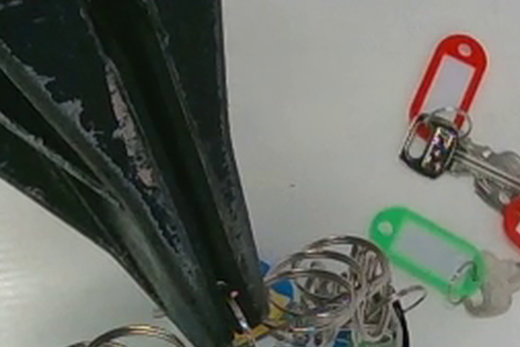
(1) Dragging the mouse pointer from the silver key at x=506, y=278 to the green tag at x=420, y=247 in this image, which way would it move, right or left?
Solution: Left
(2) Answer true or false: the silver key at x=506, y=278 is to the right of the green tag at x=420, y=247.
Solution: True
